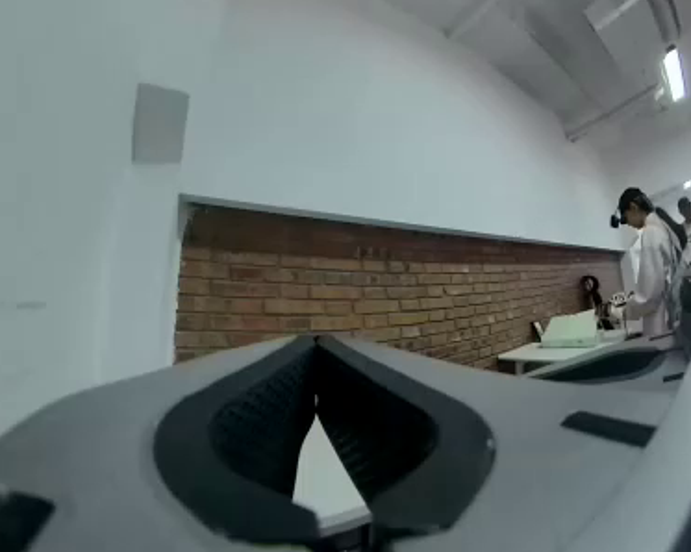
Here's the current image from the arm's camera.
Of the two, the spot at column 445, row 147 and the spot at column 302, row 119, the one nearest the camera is the spot at column 302, row 119.
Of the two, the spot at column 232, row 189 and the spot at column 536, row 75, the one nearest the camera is the spot at column 232, row 189.
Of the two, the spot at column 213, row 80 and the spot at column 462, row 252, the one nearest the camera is the spot at column 213, row 80.
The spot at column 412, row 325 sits 4.3 ft from the camera.
